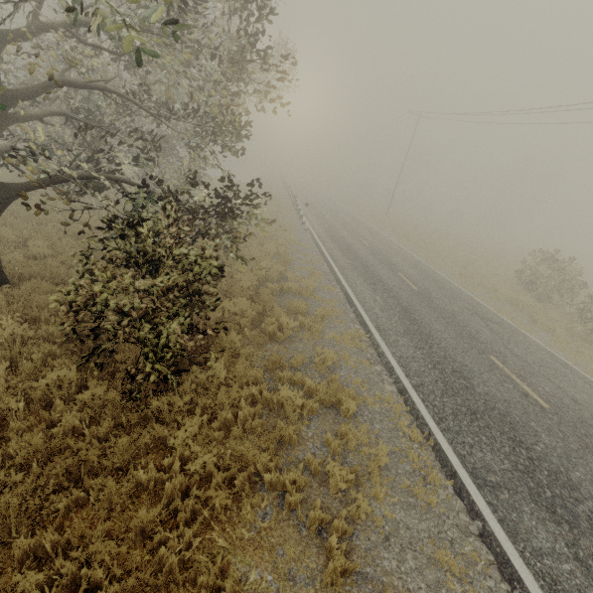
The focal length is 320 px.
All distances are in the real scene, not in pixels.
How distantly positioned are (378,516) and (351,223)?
25746mm

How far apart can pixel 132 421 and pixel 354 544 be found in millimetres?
3924

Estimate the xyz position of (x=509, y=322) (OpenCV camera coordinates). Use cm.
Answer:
(921, 110, 1371)

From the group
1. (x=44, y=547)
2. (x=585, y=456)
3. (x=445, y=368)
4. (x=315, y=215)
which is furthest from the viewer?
(x=315, y=215)

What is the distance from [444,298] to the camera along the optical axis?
47.4 ft

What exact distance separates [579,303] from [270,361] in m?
16.9

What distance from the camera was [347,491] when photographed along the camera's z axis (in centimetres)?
517

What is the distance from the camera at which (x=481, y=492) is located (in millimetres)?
5490

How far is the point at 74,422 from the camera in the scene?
5212 millimetres

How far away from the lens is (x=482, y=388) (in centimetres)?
825

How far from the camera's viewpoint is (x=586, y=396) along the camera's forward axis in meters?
9.08

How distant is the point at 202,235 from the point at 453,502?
738cm

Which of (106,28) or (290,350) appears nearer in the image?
(106,28)

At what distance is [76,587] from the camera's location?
3.66 m

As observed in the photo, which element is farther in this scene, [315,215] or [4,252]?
[315,215]

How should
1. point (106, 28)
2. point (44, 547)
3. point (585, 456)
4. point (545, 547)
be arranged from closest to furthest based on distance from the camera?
point (106, 28), point (44, 547), point (545, 547), point (585, 456)

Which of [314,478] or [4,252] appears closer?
[314,478]

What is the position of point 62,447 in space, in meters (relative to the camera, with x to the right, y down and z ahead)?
(-3.41, 2.19, 4.73)

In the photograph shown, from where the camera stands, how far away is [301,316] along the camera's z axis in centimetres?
1040

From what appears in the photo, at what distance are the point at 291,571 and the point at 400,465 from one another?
2.68 meters

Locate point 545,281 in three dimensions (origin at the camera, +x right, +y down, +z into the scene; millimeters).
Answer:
(13781, -847, 17409)
